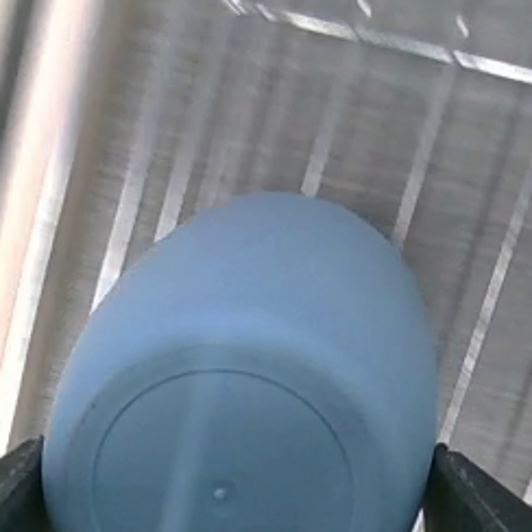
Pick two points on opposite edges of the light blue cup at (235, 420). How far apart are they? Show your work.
Real span: about 5.5 cm
Edges: (61, 377), (427, 469)
Span in the image = sqrt((427 - 61)^2 + (469 - 377)^2) = 377 px
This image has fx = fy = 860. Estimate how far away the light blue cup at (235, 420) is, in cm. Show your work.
Depth = focal length * real span / span in the image = 860 * 5.5 / 377 = 12.5 cm
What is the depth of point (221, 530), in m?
0.119
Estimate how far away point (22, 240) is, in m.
0.290
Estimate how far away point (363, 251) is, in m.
0.153
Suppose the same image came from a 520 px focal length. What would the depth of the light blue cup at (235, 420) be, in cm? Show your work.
Depth = focal length * real span / span in the image = 520 * 5.5 / 377 = 7.6 cm
